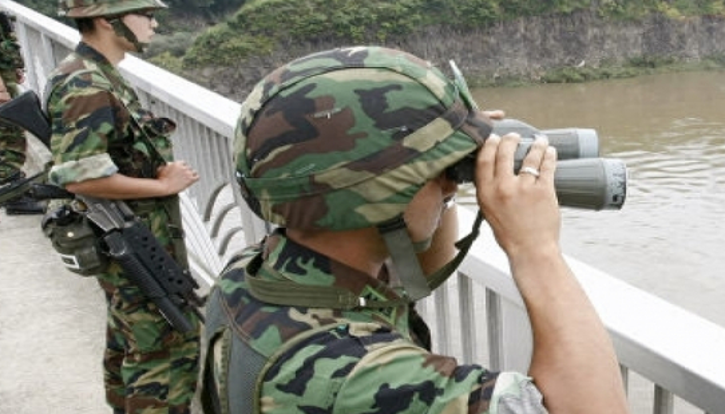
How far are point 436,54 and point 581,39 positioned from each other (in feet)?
23.0

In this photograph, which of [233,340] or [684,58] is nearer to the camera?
[233,340]

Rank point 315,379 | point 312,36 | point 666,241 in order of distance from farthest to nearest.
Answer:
1. point 312,36
2. point 666,241
3. point 315,379

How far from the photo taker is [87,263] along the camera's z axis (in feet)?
6.94

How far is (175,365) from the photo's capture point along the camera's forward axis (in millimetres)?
2276

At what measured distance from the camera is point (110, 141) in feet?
6.97

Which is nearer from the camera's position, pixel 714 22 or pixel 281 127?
pixel 281 127

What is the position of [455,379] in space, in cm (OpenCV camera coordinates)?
(9, 17, 85)

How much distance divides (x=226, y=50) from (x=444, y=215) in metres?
36.6

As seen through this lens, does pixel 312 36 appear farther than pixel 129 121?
Yes

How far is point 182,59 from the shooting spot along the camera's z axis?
120ft

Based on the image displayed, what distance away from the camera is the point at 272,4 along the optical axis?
126 feet

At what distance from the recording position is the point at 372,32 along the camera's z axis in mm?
39899

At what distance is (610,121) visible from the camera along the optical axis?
3477 centimetres

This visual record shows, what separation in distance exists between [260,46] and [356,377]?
1476 inches

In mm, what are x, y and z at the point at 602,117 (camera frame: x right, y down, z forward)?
(9651, -3606, 35262)

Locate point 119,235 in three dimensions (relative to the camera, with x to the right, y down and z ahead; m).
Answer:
(-0.59, 0.07, 2.13)

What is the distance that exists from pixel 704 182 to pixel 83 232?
26.1 metres

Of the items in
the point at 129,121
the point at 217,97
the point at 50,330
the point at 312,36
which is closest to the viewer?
the point at 129,121

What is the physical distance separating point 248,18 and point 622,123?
16203 mm

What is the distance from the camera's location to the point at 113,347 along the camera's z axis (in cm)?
233

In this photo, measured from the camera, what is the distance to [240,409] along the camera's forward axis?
36.8 inches

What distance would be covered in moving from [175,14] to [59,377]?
160 feet
